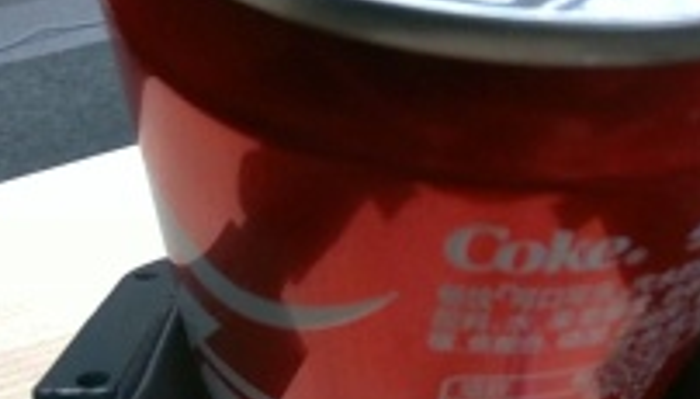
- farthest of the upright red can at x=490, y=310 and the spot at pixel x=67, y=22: spot at pixel x=67, y=22
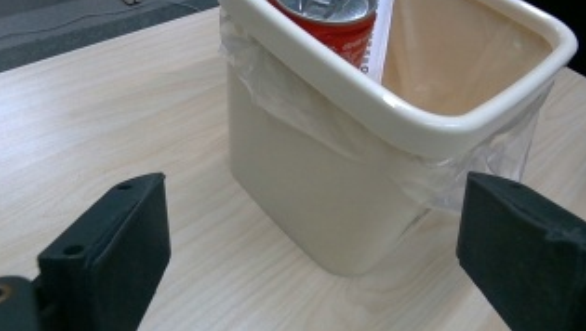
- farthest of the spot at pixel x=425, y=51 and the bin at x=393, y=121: spot at pixel x=425, y=51
